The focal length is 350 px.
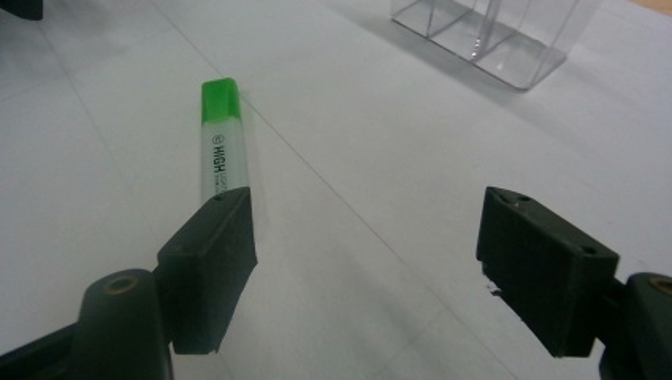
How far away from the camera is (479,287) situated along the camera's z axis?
0.162m

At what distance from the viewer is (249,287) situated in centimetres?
16.7

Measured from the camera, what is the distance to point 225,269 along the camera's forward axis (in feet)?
0.257

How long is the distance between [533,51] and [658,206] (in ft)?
0.365

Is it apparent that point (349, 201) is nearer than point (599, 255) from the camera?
No

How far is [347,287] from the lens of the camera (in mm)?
165

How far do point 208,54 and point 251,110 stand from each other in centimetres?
7.7

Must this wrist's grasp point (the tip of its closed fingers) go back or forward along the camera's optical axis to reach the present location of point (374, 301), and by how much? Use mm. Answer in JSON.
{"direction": "forward", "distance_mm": 48}

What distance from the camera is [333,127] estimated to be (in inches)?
8.68

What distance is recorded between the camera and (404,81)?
0.791ft

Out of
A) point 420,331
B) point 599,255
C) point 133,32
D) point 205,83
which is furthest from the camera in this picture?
point 133,32

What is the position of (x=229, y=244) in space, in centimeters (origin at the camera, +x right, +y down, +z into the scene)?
(-2.5, 1.3, 8.1)

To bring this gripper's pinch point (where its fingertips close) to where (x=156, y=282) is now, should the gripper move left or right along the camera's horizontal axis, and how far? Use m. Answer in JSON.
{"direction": "left", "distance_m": 0.044}

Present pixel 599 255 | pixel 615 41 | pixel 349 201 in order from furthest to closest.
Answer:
pixel 615 41
pixel 349 201
pixel 599 255

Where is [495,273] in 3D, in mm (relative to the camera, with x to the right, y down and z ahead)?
(43, 22, 91)

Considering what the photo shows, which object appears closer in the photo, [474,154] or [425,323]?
[425,323]

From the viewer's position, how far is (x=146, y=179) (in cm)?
20.6

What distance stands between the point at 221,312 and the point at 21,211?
0.198 m

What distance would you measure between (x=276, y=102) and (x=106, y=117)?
0.387ft

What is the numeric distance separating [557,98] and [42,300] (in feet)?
1.046

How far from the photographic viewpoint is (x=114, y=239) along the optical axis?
185mm

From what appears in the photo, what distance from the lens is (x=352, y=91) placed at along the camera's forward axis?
23.8 centimetres

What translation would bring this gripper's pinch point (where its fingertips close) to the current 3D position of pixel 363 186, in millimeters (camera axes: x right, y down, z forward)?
(7, -11, 83)

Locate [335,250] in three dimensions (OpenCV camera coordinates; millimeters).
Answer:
(0, 31, 175)

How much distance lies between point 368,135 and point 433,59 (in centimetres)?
9.0

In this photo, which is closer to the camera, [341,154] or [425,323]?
[425,323]

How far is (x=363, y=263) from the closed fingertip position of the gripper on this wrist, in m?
0.065
